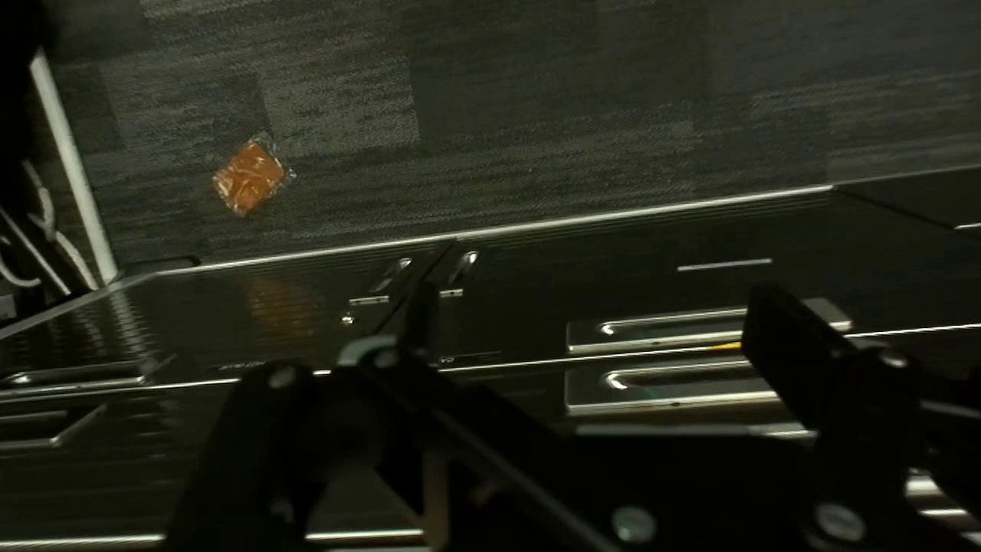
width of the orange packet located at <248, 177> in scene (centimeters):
10
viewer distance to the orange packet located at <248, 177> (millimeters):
1071
